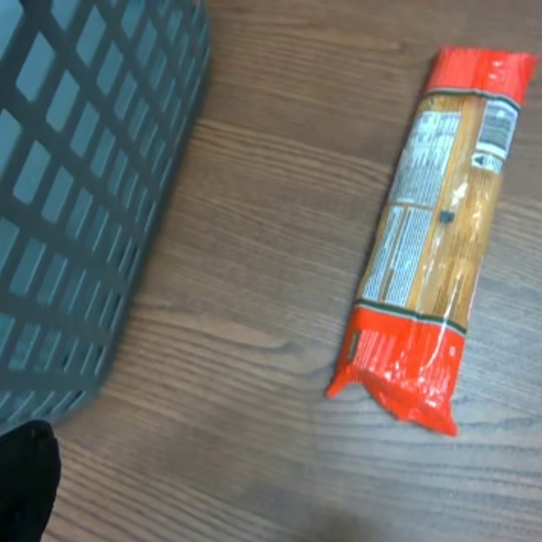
Input: How far apart sideways are the gripper tips and the long orange-red package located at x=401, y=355, and in what direction in centimeters? Return JSON. Count right as positive.
Output: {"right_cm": 6.0}
